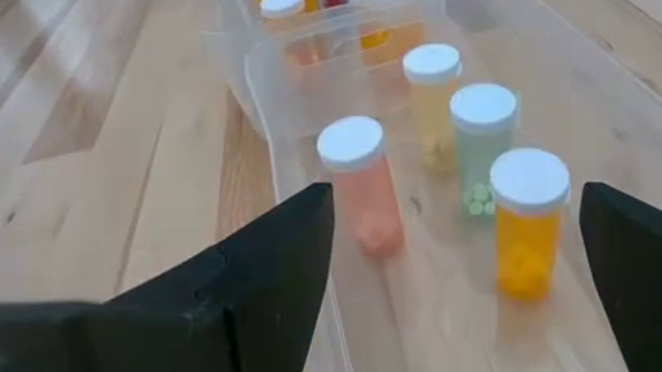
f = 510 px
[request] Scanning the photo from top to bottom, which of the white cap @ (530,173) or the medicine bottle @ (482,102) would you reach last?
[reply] the white cap
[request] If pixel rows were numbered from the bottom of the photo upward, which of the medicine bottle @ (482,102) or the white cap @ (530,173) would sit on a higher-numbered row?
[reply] the medicine bottle
